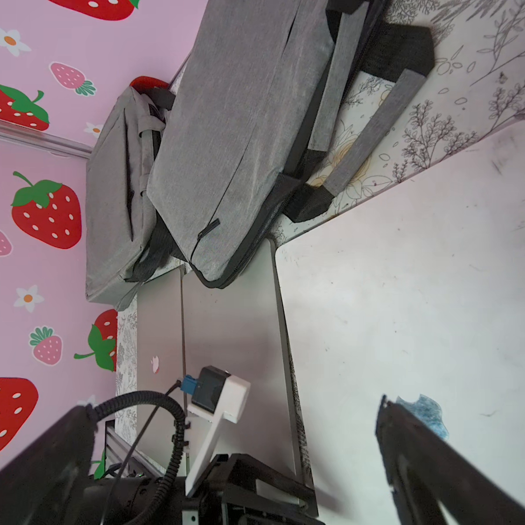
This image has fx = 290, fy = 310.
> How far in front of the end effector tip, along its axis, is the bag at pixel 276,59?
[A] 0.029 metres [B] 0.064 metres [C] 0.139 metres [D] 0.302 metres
[D]
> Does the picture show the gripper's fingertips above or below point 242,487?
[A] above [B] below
[A]
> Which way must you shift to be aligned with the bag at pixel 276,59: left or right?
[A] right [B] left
[A]
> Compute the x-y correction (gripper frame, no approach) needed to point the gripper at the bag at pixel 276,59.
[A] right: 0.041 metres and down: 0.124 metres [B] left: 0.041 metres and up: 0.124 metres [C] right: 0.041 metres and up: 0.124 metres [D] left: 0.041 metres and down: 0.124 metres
[C]
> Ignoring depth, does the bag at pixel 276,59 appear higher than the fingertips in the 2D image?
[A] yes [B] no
[A]
